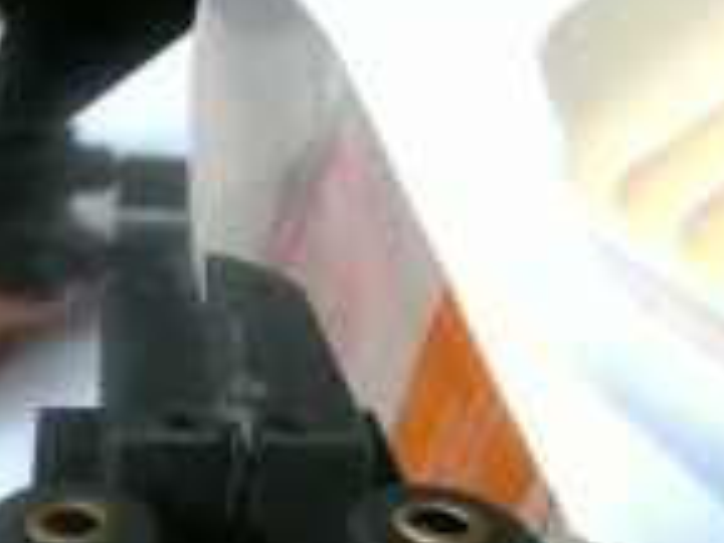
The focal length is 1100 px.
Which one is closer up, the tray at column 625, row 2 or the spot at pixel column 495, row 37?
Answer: the tray at column 625, row 2
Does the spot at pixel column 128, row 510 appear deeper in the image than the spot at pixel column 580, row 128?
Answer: no
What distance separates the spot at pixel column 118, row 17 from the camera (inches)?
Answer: 51.6 inches
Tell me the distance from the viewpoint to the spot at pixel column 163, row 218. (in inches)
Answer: 18.0 inches
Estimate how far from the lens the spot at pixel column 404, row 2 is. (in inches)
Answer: 22.4 inches
